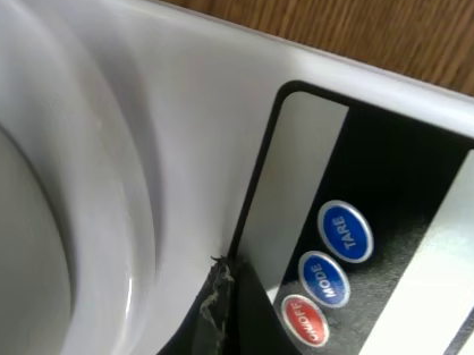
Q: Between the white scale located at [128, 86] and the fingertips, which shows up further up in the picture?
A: The white scale located at [128, 86] is further up in the picture.
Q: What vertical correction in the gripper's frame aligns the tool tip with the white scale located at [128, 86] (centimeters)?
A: The up/down move of the end effector in its own frame that lines it up with the white scale located at [128, 86] is 4.5 centimeters up.
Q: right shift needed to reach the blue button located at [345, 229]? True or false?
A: True.
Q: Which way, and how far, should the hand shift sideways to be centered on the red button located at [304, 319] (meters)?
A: I'd say 0.017 meters to the right.
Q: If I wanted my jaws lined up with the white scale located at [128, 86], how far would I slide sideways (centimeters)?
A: Roughly 2.9 centimeters to the left for the white scale located at [128, 86].
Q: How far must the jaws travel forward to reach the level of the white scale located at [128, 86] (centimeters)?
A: Roughly 2.5 centimeters.
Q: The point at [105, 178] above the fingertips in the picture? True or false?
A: True.
